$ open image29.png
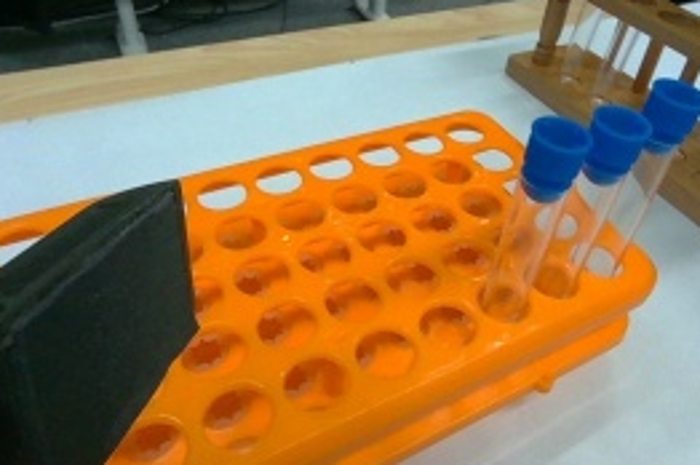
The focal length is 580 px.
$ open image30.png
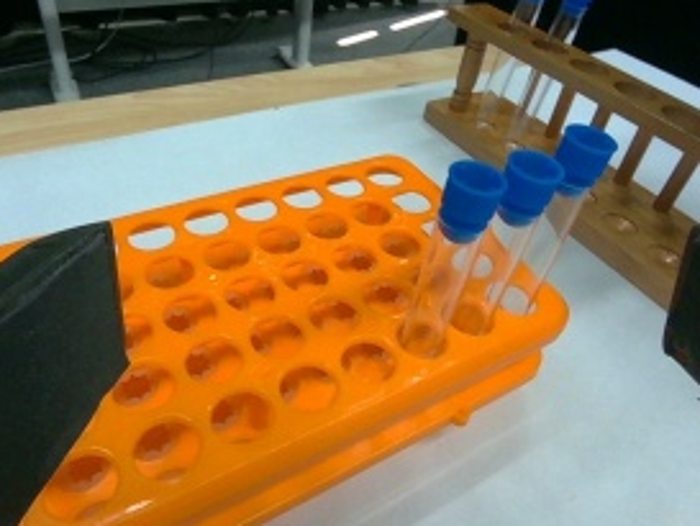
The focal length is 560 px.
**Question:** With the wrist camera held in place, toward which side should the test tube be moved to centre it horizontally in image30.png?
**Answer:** left

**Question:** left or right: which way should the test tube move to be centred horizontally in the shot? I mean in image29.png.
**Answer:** left

